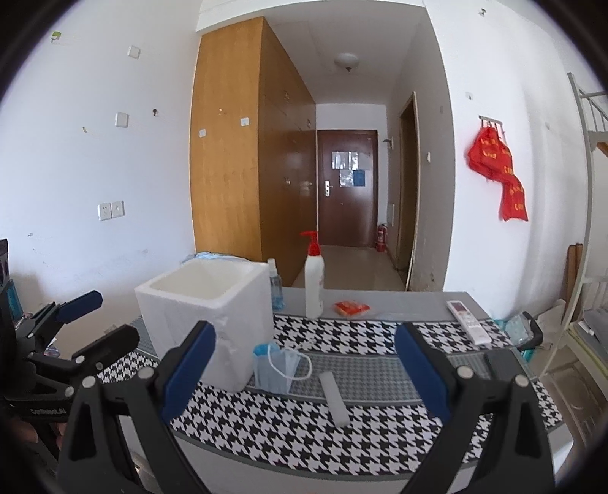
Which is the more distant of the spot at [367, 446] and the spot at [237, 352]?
The spot at [237, 352]
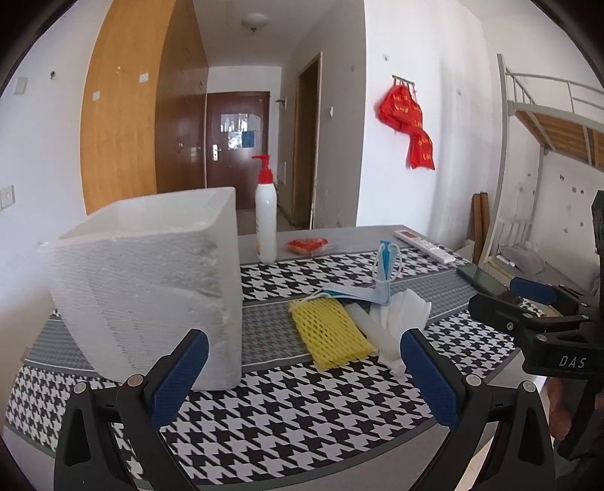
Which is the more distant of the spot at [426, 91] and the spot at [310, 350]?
The spot at [426, 91]
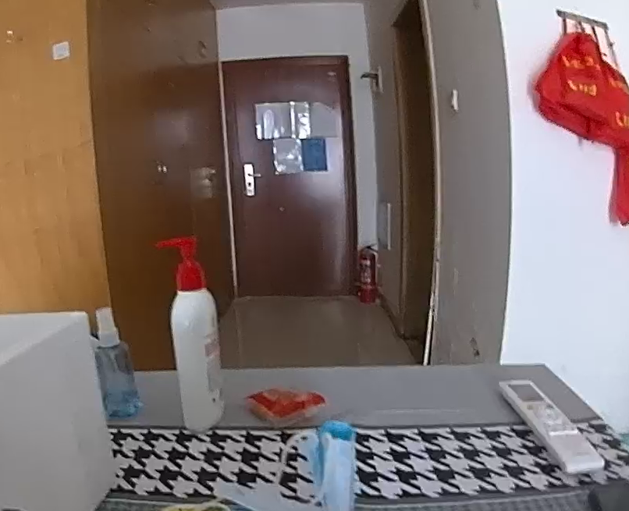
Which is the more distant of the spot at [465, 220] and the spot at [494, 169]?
The spot at [465, 220]
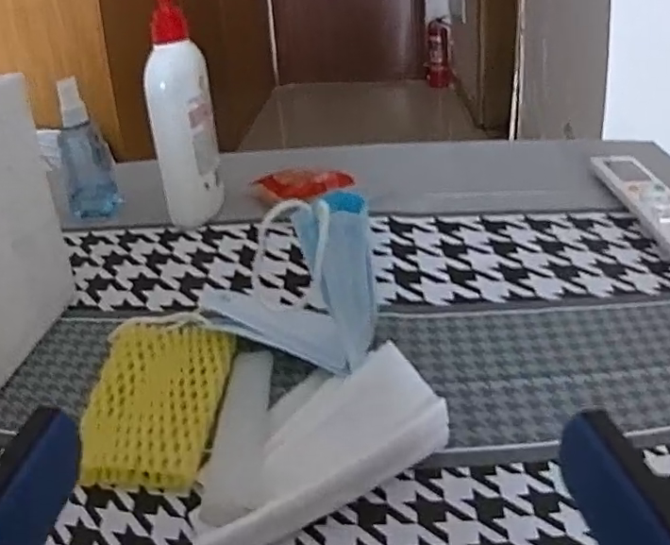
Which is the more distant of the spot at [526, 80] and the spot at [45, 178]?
The spot at [526, 80]
